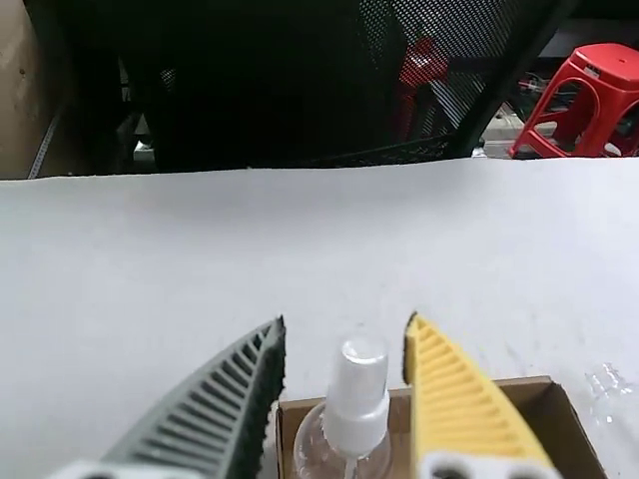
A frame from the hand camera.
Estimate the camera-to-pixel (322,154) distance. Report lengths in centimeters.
The camera is 54.0 cm from pixel (322,154).
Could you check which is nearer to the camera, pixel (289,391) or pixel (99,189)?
Pixel (289,391) is nearer the lens.
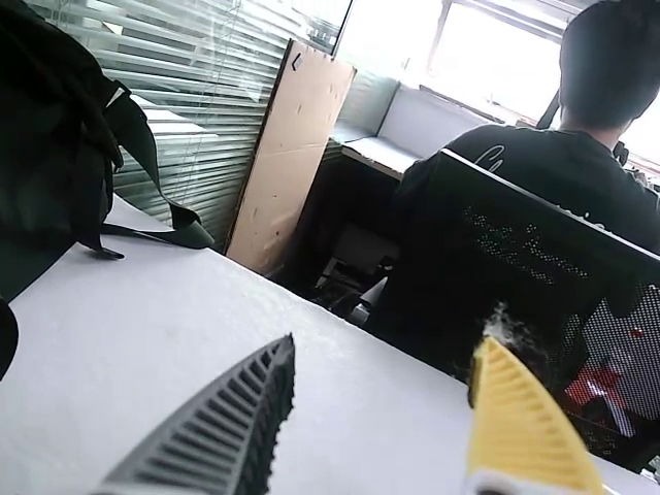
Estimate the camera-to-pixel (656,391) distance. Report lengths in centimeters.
The camera is 59.4 cm from pixel (656,391).
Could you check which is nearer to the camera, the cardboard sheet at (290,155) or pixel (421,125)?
The cardboard sheet at (290,155) is nearer the lens.
